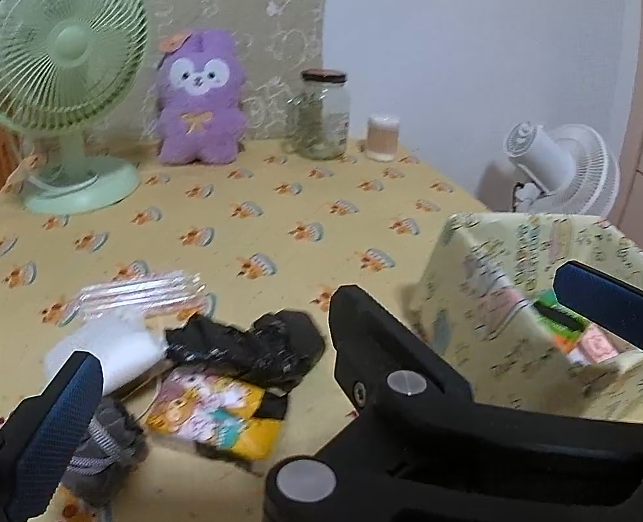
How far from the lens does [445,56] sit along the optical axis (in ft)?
2.384

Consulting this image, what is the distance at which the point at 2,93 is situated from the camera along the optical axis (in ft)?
0.911

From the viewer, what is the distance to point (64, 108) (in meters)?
0.336

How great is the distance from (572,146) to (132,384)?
933 mm

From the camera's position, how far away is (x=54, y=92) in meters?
0.314

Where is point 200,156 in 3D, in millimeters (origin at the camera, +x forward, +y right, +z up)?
(575, -180, 159)

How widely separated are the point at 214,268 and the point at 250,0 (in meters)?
0.485

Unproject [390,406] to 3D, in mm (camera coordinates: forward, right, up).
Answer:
(65, 12, -25)

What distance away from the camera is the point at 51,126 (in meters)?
0.347

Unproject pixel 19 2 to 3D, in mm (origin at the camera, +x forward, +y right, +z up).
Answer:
(243, -278, 253)

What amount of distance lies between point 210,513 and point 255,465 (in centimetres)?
4.0

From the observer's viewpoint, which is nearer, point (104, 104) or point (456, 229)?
point (456, 229)

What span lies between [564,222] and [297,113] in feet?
1.432

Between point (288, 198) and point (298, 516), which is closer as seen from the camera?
point (298, 516)

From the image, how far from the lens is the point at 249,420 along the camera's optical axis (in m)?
0.206

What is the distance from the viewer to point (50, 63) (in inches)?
11.47

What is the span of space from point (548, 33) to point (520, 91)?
18.6cm

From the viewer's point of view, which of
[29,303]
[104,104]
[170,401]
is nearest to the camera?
[170,401]

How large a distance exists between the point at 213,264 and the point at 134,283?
88 millimetres

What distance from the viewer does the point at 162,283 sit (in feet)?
0.999

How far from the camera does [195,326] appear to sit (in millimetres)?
230

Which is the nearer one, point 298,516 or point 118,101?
point 298,516

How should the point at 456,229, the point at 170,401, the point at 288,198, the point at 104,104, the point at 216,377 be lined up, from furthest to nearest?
the point at 288,198 → the point at 104,104 → the point at 456,229 → the point at 216,377 → the point at 170,401
